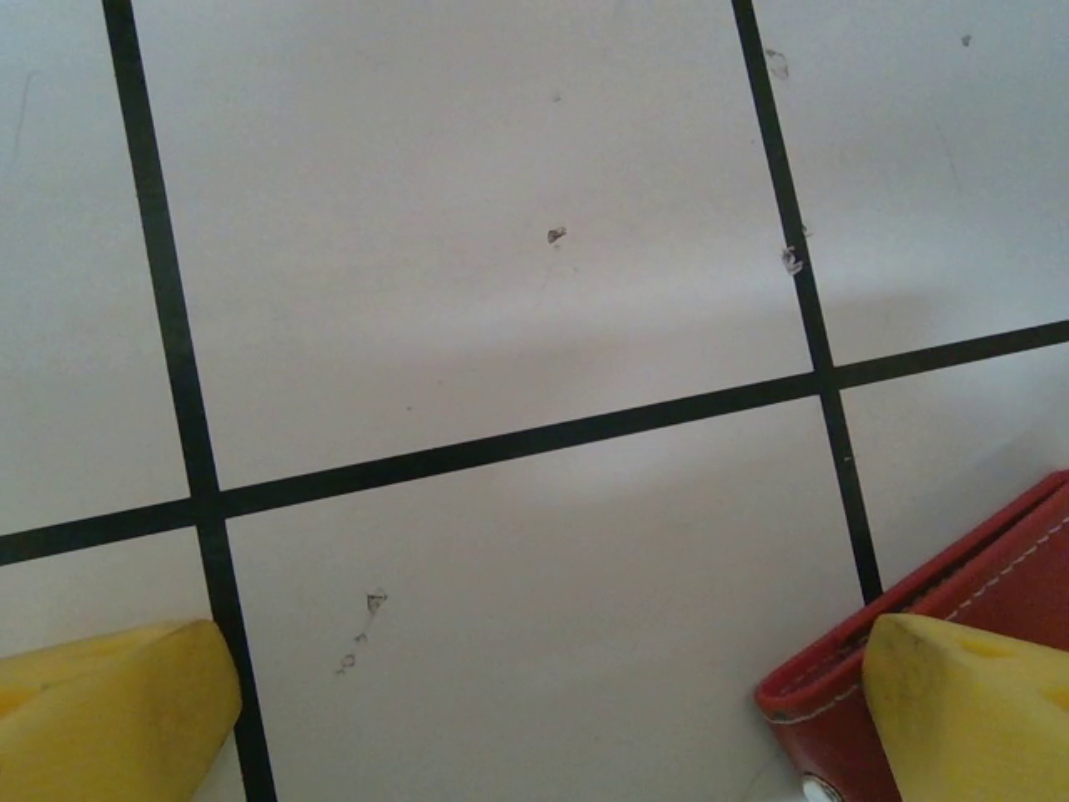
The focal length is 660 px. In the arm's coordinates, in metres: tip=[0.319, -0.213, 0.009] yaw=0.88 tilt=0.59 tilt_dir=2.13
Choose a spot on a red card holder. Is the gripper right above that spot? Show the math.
Red card holder: pixel (999, 580)
Going straight down, the gripper lands at: (532, 634)
Error right in the picture ≈ 0.070 m
Error up in the picture ≈ 0.008 m
Picture right, in the arm's axes = (cos(yaw), sin(yaw)) = (cos(0.88), sin(0.88)) = (0.637, 0.771)
Picture up, in the arm's axes = (-sin(yaw), cos(yaw)) = (-0.771, 0.637)
Move = error right × picture right + error up × picture up = 0.070 × (0.637, 0.771) + 0.008 × (-0.771, 0.637) = (0.038, 0.059) m
New position = tip + move = (0.319, -0.213) + (0.038, 0.059) = (0.357, -0.154) m
Length of the move = √(0.038² + 0.059²) = 0.070 m
Lined up (within 0.02 m)? 0.070 ≥ 0.02, so no
